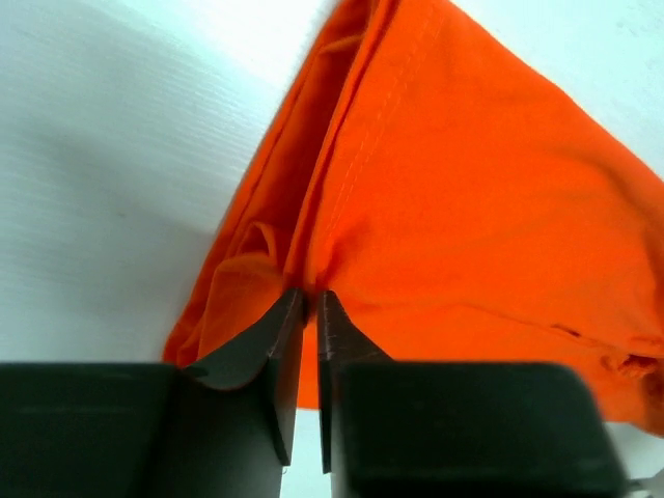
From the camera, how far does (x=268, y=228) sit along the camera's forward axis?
0.158 m

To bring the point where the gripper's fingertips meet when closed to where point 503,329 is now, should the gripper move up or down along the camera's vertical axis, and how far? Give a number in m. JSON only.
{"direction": "down", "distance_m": 0.032}

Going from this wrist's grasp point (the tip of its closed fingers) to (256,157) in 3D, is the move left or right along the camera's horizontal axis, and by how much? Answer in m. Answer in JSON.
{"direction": "left", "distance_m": 0.020}

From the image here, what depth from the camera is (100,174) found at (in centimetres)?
13.9

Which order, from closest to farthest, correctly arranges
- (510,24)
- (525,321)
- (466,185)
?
(510,24)
(466,185)
(525,321)

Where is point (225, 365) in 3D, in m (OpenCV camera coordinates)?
(-0.019, 0.022, 0.079)

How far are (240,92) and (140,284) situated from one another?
8.7 centimetres

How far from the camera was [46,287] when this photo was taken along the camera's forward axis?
0.154m

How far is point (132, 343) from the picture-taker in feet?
0.594

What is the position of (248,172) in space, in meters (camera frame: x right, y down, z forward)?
(-0.029, -0.030, 0.155)

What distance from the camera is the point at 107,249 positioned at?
0.506 ft

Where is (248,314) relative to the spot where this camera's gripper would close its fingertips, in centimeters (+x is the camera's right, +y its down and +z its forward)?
(-2.6, 0.9, 1.7)

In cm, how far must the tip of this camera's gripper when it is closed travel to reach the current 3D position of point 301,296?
0.4

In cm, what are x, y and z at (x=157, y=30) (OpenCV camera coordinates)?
(-5.1, -6.8, 12.3)

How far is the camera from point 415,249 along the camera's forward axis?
19.7cm

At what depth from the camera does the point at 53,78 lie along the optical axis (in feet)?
0.396

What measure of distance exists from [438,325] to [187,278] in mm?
143

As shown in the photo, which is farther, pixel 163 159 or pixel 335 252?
pixel 335 252

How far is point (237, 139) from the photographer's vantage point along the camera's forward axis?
0.149 meters

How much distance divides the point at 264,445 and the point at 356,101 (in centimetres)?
11.8

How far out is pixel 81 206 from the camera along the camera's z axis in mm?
143

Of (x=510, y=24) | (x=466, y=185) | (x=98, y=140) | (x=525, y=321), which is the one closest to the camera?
(x=98, y=140)

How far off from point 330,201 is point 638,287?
0.872 ft

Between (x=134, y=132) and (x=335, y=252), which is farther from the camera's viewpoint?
(x=335, y=252)

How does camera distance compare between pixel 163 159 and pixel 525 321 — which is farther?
pixel 525 321

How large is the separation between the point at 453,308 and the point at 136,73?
19.1 cm
